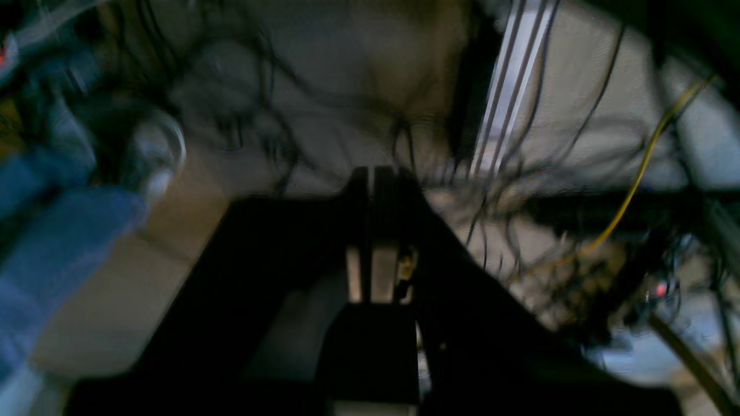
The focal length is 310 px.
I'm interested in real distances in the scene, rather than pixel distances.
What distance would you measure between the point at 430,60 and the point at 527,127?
239 mm

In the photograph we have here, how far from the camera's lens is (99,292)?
1.144m

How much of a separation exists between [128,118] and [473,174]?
702mm

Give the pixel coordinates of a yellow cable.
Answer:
(635, 185)

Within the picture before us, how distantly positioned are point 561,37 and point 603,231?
0.483 meters

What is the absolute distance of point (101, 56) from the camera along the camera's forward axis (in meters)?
0.567

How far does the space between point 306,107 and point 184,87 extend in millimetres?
240

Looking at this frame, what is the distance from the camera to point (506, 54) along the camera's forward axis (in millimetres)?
510

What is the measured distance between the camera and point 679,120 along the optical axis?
56.5 centimetres

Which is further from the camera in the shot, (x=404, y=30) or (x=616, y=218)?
(x=616, y=218)

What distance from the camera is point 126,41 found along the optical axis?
1.836 ft

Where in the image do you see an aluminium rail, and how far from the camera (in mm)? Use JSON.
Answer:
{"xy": [508, 86], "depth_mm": 547}

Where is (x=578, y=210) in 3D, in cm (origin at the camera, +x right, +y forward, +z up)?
(46.9, 72.3, 0.3)

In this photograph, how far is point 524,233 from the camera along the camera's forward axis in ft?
2.595

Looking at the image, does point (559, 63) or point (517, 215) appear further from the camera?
point (517, 215)

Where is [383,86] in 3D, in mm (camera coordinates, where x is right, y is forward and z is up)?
(12, 570, 226)

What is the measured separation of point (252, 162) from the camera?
28.22 inches

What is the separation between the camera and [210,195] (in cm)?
80.6

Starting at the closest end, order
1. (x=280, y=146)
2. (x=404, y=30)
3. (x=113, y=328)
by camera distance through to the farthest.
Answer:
(x=404, y=30)
(x=280, y=146)
(x=113, y=328)
